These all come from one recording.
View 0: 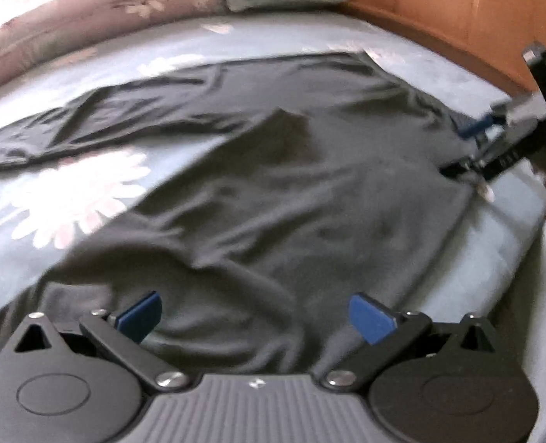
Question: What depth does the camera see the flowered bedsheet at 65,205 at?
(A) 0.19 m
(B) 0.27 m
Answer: (A)

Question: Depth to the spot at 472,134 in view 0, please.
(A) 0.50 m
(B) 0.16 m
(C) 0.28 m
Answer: (C)

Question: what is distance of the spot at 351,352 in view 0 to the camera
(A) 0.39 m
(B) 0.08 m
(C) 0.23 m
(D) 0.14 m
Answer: (D)

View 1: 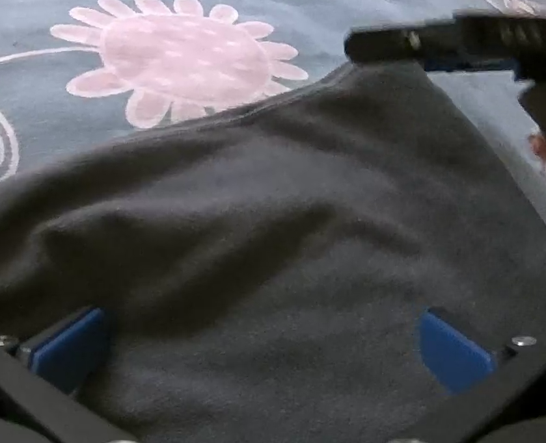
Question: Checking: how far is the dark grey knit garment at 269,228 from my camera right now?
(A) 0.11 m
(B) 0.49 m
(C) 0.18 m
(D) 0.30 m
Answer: (C)

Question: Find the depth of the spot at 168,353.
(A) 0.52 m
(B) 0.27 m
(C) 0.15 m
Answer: (C)

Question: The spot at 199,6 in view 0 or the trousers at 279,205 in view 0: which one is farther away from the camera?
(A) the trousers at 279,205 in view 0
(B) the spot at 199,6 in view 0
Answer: (B)

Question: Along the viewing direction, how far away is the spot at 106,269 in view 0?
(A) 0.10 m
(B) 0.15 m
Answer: (B)

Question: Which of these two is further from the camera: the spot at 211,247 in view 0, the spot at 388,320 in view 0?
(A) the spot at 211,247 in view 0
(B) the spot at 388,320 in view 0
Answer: (A)

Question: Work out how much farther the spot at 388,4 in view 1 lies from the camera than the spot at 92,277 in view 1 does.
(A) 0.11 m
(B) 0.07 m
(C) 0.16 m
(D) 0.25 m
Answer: (D)

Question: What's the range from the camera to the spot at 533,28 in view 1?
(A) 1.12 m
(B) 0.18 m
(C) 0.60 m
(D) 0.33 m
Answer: (B)

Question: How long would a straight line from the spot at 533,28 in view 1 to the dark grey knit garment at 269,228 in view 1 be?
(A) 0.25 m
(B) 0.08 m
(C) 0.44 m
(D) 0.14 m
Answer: (D)

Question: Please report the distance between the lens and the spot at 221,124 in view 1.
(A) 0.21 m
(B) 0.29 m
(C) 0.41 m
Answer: (A)

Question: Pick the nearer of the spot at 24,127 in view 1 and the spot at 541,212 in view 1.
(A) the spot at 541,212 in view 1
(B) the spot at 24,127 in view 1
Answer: (B)

